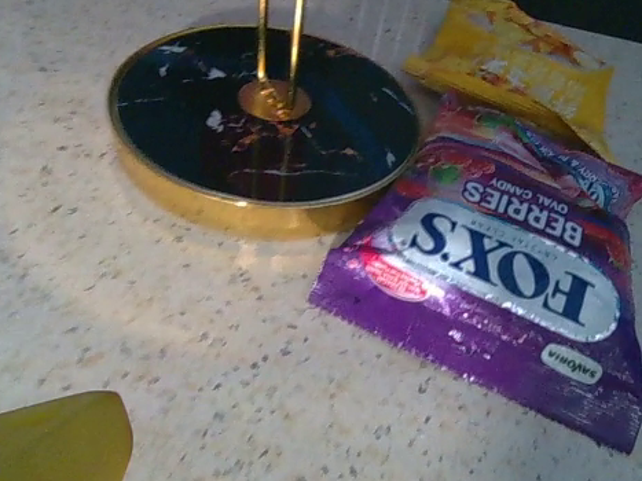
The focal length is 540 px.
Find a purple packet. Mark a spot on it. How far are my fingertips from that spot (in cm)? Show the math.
Where the fingertips would meet: pixel (393, 426), depth: about 9.3 cm
Purple packet: pixel (488, 272), depth: about 21.1 cm
Forward = object depth - fingertip depth = 21.1 - 9.3 = 11.8 cm
Right of the fingertips: about 3.9 cm
Down from the fingertips: about -1.7 cm
Distance = sqrt(forward^2 + right^2 + down^2) = sqrt(11.8^2 + 3.9^2 + (-1.7)^2) = 12.5 cm
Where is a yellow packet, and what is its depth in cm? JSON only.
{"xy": [491, 52], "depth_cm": 35.1}
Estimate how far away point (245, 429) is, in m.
0.178
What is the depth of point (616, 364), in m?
0.204
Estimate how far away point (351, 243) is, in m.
0.217
